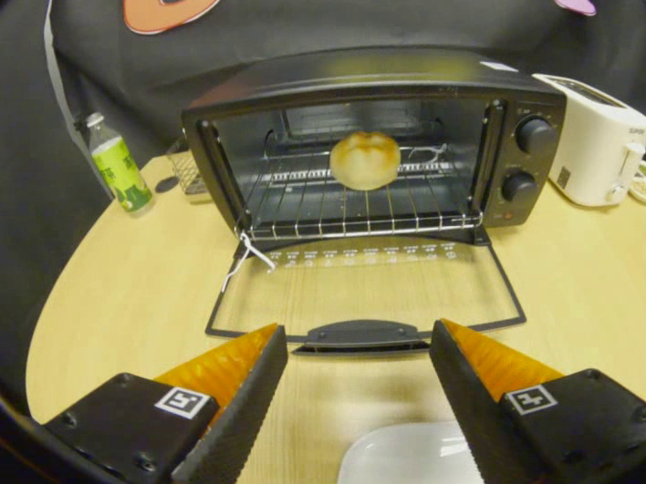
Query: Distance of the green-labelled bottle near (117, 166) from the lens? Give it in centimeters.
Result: about 33.6 cm
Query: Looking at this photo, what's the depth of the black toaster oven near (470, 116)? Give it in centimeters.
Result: about 26.0 cm
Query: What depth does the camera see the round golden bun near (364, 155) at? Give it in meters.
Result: about 0.256 m
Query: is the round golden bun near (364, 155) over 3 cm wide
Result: yes
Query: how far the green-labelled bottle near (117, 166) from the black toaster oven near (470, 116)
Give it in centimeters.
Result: about 47.9 cm
